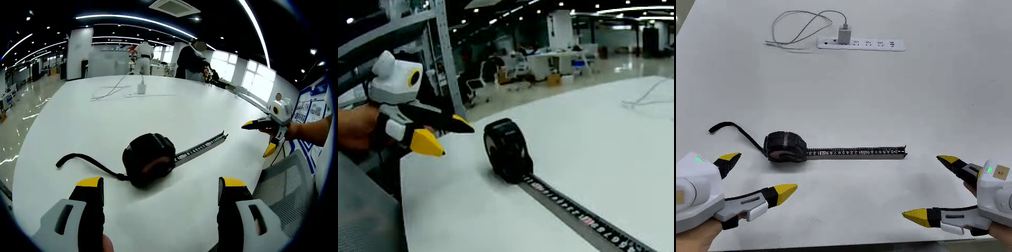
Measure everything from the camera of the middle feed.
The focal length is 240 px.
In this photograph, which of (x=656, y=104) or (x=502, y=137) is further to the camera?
(x=656, y=104)

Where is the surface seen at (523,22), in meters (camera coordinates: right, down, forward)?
(0.237, -2.672, 5.690)

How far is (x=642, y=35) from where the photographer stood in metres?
4.790

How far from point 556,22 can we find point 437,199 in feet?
19.481

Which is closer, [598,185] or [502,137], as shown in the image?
[598,185]

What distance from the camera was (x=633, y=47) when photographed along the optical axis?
195.79 inches

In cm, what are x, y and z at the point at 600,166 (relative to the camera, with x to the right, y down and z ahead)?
(12.9, 5.3, 30.2)

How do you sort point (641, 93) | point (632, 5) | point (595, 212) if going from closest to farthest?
point (595, 212), point (641, 93), point (632, 5)

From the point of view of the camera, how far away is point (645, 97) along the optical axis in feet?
1.779

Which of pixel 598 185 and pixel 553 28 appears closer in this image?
pixel 598 185

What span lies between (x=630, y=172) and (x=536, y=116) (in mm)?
338

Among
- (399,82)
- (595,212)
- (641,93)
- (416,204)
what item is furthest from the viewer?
(641,93)

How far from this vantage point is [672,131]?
0.349 meters

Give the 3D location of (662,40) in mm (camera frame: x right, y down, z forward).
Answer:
(3329, -2277, 4495)

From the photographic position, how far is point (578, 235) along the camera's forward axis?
20.2 centimetres

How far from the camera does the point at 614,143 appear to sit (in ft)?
1.152

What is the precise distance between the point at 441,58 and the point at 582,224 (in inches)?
44.85

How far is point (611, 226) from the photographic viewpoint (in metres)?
0.196

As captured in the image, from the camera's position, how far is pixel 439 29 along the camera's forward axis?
1083mm

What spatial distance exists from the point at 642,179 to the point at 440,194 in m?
0.306

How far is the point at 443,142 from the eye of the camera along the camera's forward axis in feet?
2.139

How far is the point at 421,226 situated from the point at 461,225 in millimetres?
70

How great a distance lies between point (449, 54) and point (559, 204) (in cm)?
108.9
